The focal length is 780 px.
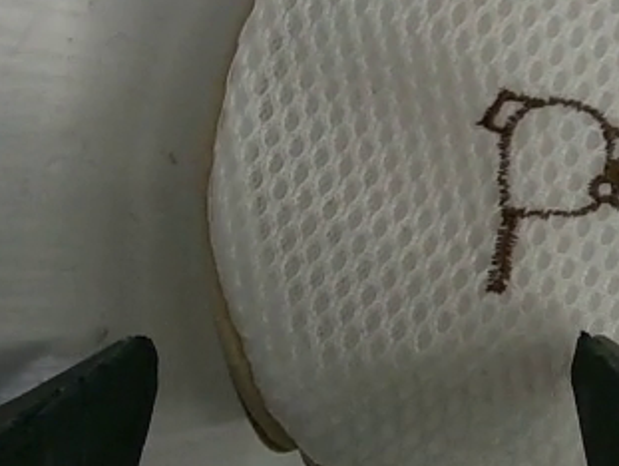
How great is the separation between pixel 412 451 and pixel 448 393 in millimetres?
13

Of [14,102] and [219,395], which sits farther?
[219,395]

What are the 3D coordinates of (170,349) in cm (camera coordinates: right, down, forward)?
(-3.1, 2.6, 18.3)

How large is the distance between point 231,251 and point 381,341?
1.30 inches

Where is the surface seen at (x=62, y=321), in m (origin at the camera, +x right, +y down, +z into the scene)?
(-0.050, 0.018, 0.166)

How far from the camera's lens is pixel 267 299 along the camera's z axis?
149 mm

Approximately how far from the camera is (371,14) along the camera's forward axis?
5.58 inches

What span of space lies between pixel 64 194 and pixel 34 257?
0.014 m

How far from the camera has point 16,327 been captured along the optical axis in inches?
6.29

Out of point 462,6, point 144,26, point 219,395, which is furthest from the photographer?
point 219,395

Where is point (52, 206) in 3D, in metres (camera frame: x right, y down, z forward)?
(-0.050, -0.005, 0.162)

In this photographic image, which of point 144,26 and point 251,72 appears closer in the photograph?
point 251,72

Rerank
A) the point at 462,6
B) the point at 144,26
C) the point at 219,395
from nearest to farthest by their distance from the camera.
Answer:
the point at 462,6 < the point at 144,26 < the point at 219,395

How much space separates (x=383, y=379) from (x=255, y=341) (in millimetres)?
25

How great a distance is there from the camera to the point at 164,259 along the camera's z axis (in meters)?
0.180

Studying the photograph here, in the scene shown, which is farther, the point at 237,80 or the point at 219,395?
the point at 219,395

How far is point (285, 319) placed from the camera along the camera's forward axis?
150mm

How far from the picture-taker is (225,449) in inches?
7.78

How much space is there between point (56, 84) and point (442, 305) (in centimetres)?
8.7

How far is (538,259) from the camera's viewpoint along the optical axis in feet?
0.476

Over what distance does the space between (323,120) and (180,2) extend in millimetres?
52

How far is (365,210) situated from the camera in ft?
0.480

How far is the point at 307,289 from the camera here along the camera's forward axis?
149 millimetres
